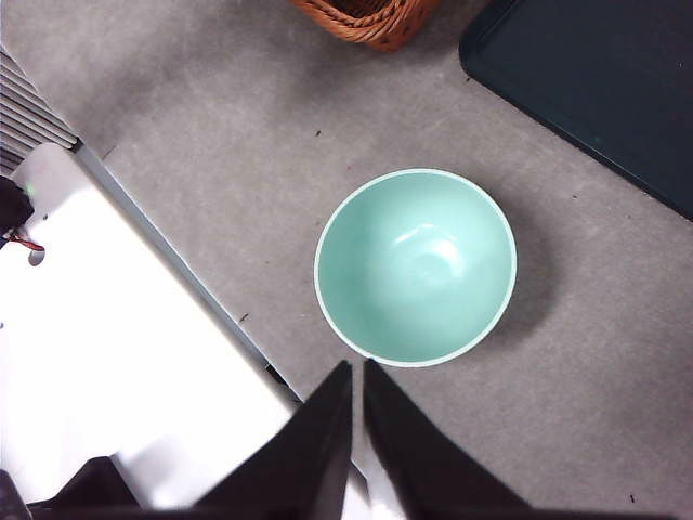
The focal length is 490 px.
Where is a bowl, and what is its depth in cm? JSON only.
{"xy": [418, 265], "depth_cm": 33.7}
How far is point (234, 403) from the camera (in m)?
0.352
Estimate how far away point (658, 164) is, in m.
0.306
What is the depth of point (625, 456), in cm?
27.6
